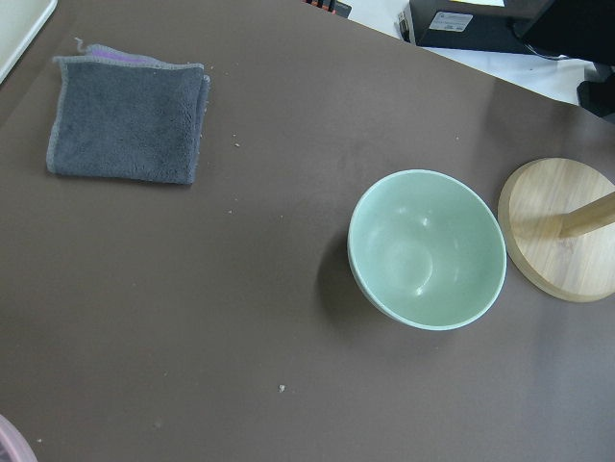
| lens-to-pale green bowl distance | 40.6 centimeters |
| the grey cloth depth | 40.4 centimeters |
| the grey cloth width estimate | 12.6 centimeters |
